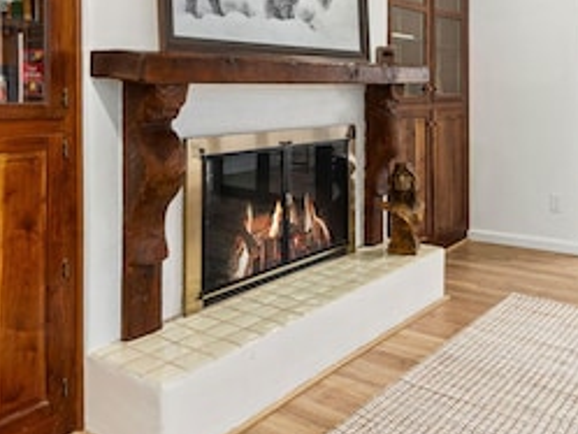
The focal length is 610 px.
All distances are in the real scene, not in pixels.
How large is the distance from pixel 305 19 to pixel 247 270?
47.4 inches

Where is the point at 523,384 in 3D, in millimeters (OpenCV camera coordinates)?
(963, 666, 2501)

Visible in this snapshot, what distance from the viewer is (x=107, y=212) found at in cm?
228

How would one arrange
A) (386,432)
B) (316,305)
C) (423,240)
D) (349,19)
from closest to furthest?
1. (386,432)
2. (316,305)
3. (349,19)
4. (423,240)

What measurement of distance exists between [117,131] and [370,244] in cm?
167

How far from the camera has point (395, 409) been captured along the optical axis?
239 cm

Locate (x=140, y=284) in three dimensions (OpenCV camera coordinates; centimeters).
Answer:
(-50, 22, 235)

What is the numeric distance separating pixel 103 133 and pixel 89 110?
9 centimetres

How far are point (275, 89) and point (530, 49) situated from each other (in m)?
2.30

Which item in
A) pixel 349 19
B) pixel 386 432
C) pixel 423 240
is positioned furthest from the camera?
pixel 423 240

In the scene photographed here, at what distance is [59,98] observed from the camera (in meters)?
2.13

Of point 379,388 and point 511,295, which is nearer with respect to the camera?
point 379,388

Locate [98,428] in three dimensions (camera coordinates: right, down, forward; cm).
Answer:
(-60, 67, 232)

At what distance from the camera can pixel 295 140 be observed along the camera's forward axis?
2976 millimetres

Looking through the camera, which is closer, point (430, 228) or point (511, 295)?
point (511, 295)

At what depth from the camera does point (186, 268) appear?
2.58m

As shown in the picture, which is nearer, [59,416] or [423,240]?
[59,416]

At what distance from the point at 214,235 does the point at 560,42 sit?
288 centimetres

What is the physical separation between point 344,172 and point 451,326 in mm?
962

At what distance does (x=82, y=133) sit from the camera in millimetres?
2193

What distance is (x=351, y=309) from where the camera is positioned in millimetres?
2786

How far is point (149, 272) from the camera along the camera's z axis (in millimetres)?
2361

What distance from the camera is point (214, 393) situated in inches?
87.3
